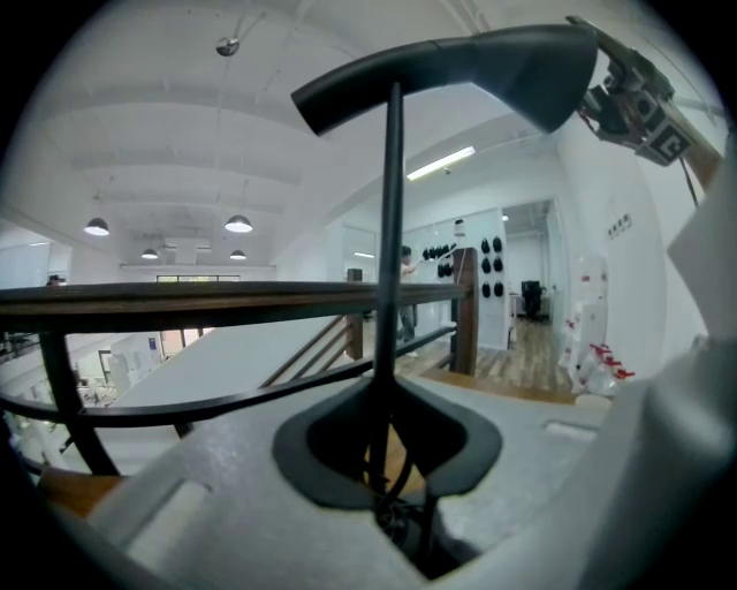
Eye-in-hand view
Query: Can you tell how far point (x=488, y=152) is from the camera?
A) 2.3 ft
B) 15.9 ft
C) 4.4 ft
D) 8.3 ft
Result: D
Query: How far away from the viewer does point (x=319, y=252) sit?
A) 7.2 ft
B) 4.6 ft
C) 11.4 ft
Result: C
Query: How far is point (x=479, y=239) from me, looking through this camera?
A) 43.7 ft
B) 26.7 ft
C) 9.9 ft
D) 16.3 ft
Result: C
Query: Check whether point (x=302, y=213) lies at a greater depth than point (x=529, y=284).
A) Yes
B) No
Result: B
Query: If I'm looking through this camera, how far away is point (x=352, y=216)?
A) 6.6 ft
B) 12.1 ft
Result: B
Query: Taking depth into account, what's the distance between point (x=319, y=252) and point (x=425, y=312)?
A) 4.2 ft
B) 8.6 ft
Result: B
